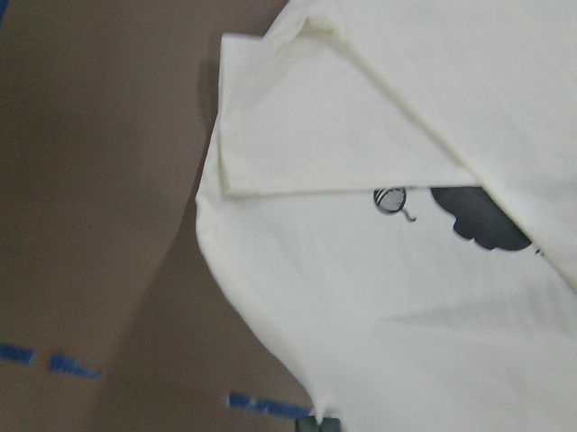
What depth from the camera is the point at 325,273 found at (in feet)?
1.06

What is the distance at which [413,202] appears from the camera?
0.35m

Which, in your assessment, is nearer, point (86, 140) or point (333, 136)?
point (86, 140)

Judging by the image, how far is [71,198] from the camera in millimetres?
299

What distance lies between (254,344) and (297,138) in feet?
0.55

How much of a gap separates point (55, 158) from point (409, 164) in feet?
0.88

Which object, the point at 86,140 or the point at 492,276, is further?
the point at 492,276

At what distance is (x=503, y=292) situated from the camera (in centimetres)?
35.6

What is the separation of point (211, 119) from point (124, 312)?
0.521 feet

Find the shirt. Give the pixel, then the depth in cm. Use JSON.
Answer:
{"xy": [406, 298], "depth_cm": 33.7}

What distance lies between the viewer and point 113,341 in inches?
12.20

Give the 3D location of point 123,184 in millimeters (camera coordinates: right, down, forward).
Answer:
(-121, -25, 307)

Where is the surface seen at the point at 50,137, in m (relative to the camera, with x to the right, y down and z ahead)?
(-0.167, -0.057, 0.295)

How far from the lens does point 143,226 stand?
31.1cm

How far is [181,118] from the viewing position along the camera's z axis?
314 mm

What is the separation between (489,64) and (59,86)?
0.35 m

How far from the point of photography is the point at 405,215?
1.135 ft
